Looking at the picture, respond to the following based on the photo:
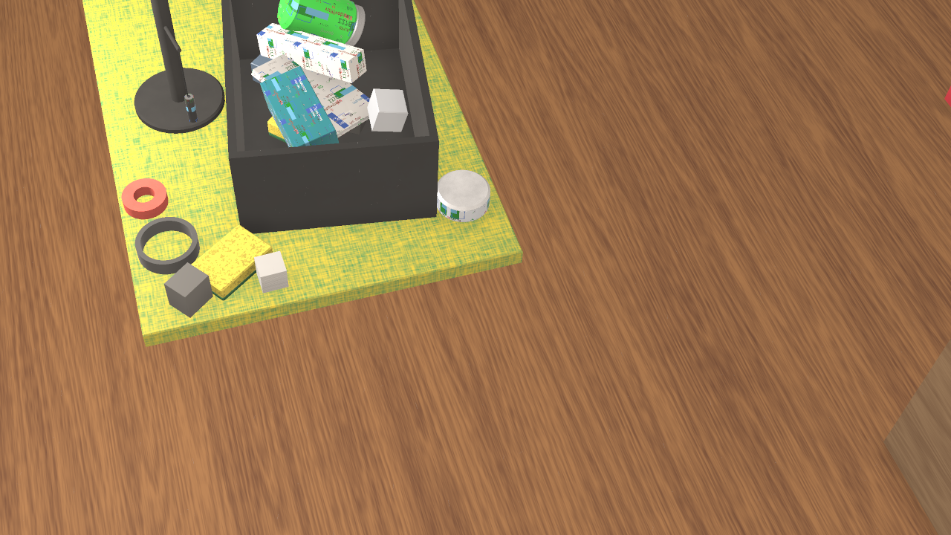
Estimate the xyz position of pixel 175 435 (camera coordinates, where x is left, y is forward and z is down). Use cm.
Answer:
(67.2, 264.6, 37.7)

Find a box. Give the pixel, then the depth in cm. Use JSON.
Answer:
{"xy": [298, 110], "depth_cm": 173.6}

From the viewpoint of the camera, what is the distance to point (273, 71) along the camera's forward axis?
1.836 metres

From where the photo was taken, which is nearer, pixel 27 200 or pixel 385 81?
pixel 385 81

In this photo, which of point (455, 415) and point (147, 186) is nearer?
point (147, 186)

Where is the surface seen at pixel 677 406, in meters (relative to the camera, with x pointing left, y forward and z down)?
(-0.473, 2.756, 0.325)

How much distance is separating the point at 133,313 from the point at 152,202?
3.641 feet

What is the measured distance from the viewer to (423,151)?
171.7cm

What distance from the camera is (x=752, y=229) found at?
3.099m

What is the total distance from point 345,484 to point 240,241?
38.71 inches

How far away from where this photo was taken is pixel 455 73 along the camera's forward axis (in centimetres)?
340.7

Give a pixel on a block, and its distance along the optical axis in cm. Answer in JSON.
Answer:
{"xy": [387, 110], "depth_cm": 180.8}

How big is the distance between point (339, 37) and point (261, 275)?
1.442 feet

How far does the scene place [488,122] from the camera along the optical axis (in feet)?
10.808

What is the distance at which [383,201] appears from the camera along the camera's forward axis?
179.0 centimetres

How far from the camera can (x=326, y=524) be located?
253.2cm

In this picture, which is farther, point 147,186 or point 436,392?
point 436,392

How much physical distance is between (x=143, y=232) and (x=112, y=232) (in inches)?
51.19

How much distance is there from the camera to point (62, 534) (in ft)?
8.169
